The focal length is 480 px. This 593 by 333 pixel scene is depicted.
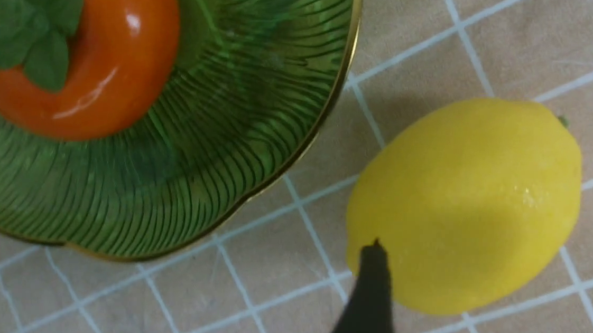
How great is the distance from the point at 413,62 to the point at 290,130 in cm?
5.9

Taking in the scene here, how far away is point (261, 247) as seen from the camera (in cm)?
24.0

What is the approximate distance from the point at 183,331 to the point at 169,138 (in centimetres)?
10.7

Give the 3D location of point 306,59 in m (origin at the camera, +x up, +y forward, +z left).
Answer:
(0.045, 0.203, -0.004)

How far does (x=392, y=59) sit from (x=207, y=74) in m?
0.09

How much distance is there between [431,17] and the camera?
0.20 metres

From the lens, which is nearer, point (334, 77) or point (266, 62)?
point (334, 77)

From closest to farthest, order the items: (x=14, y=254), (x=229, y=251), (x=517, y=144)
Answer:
(x=517, y=144), (x=229, y=251), (x=14, y=254)

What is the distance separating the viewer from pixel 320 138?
22.0 cm

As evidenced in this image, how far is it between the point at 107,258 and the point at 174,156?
0.06 metres

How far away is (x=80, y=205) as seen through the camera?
24.6 cm

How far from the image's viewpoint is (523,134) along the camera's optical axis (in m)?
0.15

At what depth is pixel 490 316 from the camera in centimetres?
21.2

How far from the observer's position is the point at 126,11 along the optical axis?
18.0 centimetres

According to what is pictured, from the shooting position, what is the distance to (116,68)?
7.29 inches

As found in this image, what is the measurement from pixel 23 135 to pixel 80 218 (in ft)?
0.19

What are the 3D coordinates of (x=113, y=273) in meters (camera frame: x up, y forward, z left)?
(-0.060, 0.272, 0.102)

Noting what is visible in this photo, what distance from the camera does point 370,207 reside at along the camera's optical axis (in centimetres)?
16.8

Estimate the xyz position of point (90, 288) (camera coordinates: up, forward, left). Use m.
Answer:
(-0.070, 0.279, 0.117)

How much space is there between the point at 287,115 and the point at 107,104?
7.2cm

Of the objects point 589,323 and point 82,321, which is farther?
point 82,321

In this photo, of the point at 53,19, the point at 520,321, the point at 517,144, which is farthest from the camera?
the point at 520,321

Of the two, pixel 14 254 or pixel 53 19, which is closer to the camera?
pixel 53 19
